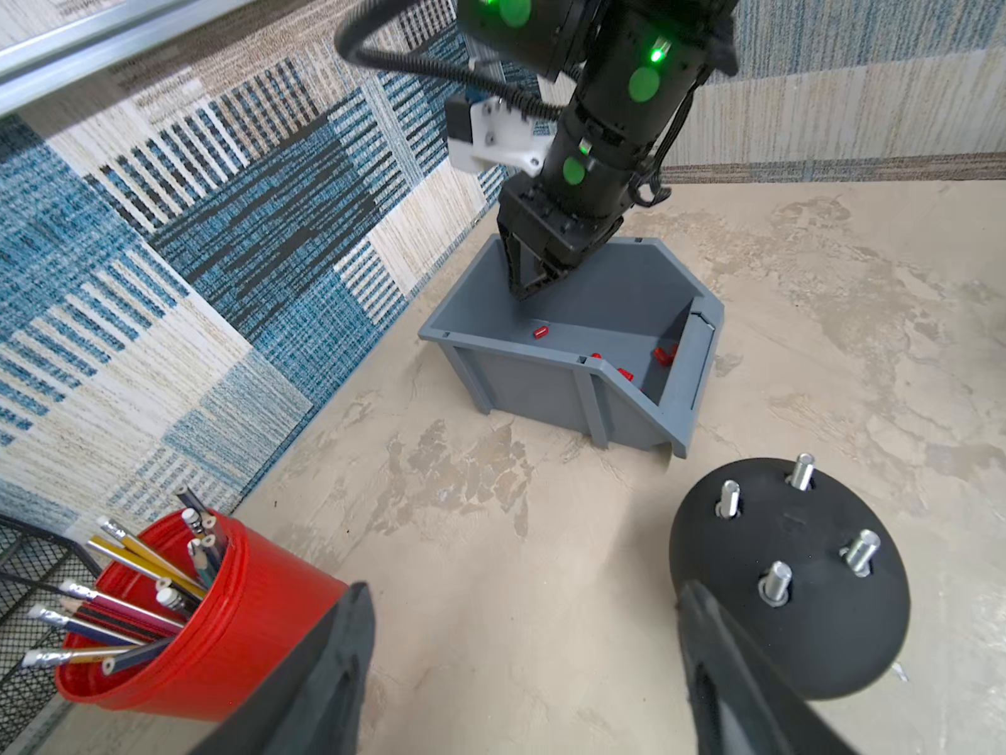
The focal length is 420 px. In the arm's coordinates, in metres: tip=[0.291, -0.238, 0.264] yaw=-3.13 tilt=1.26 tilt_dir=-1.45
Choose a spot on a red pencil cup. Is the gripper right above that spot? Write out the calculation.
Red pencil cup: pixel (219, 626)
Spot straight below the gripper: (652, 732)
Error right in the picture: about -0.224 m
Error up in the picture: about 0.040 m
Picture right, in the arm's axes = (cos(yaw), sin(yaw)) = (cos(-3.13), sin(-3.13)) = (-1.000, -0.012)
Picture up, in the arm's axes = (-sin(yaw), cos(yaw)) = (0.012, -1.000)
Move = error right * picture right + error up * picture up = -0.224 * (-1.000, -0.012) + 0.040 * (0.012, -1.000) = (0.224, -0.037) m
New position = tip + move = (0.291, -0.238) + (0.224, -0.037) = (0.515, -0.275) m
Distance to move = sqrt(0.224^2 + (-0.037)^2) = 0.227 m
Lined up (within 0.02 m)? 0.227 >= 0.02, so no
